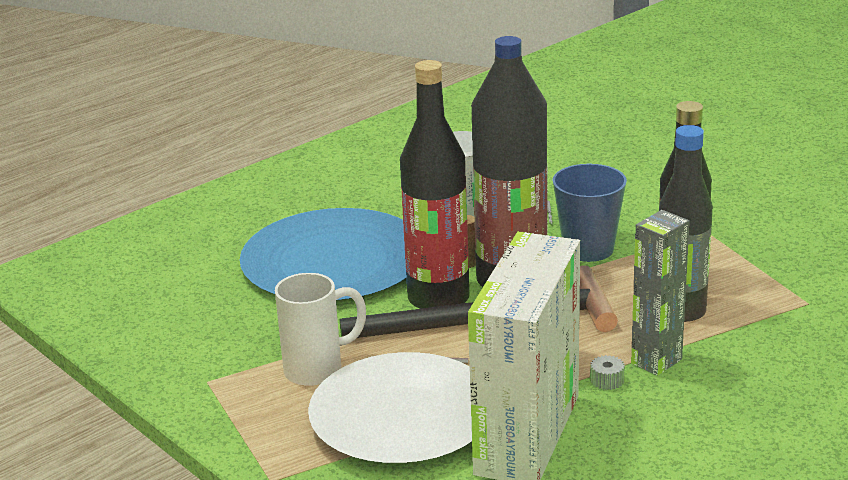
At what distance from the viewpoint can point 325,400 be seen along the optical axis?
5.085 ft

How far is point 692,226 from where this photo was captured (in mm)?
1622

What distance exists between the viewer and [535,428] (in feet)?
4.583

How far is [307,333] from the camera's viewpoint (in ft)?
5.152

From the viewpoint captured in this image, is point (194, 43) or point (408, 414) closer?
point (408, 414)

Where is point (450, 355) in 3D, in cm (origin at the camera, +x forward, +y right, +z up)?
(164.4, 3.0, -13.1)

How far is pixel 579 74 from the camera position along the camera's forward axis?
7.681 ft

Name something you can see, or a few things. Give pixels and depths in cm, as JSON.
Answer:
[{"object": "box", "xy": [524, 356], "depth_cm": 136.0}]

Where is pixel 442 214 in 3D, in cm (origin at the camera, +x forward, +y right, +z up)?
(166.7, 2.1, 2.9)

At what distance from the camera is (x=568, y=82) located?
2.315 m

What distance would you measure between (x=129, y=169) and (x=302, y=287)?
233.5 cm

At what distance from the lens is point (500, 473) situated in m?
1.440

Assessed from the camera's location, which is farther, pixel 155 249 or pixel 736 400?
pixel 155 249

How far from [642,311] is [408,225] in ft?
0.979

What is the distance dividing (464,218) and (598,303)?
185 mm

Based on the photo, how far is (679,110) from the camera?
1649 millimetres

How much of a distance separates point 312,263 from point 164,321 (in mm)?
208

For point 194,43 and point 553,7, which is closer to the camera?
point 553,7
